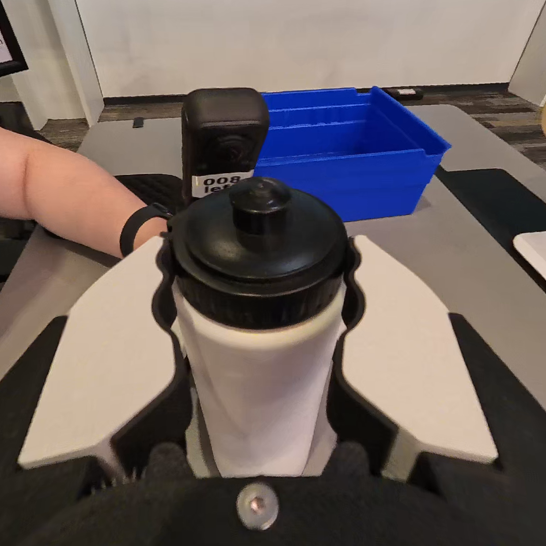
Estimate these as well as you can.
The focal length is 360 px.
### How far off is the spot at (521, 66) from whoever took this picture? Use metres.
2.91m.

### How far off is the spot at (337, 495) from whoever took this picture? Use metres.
0.05m.

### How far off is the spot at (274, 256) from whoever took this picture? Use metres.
0.12m.

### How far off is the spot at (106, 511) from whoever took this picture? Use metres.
0.05m.

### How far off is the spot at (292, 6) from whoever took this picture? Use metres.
2.41m.

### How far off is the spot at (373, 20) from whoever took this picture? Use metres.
2.55m.

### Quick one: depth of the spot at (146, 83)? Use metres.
2.59m.

